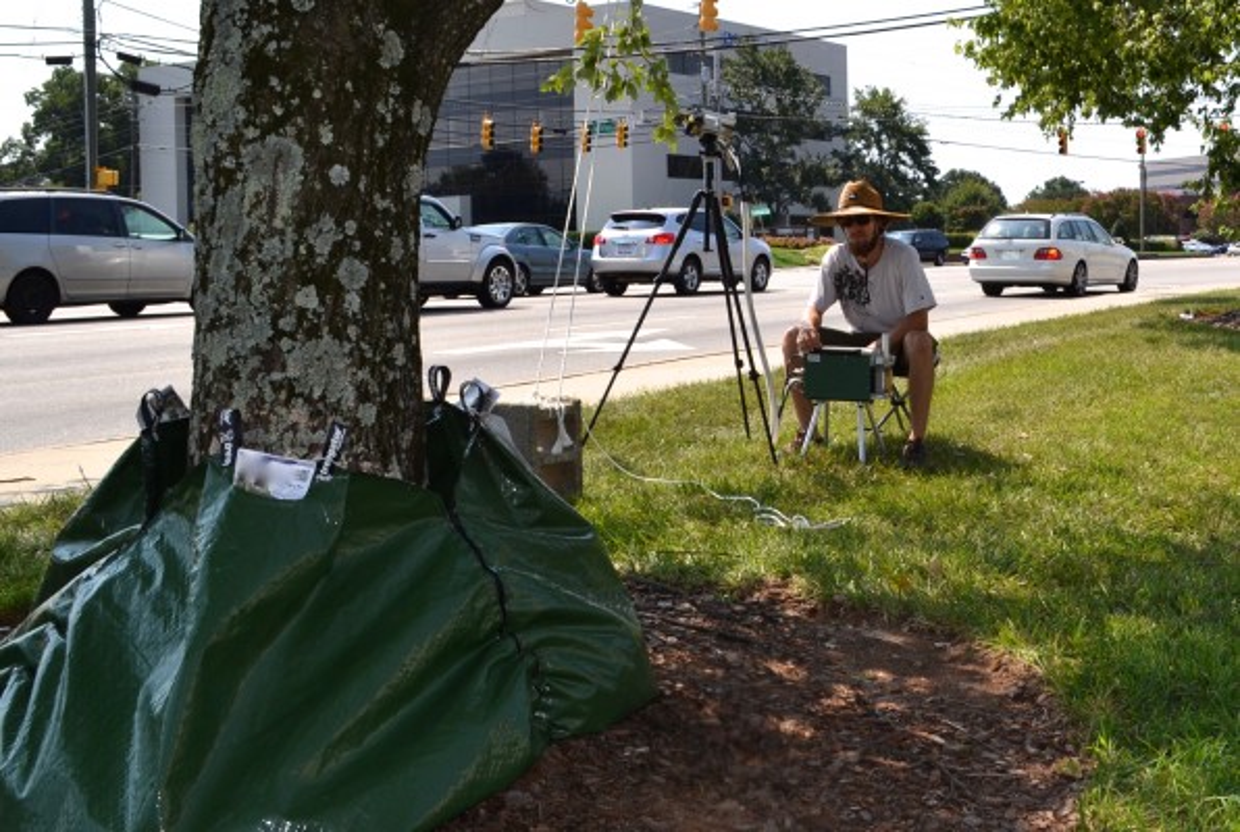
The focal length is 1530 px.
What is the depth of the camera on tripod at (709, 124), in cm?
664.5
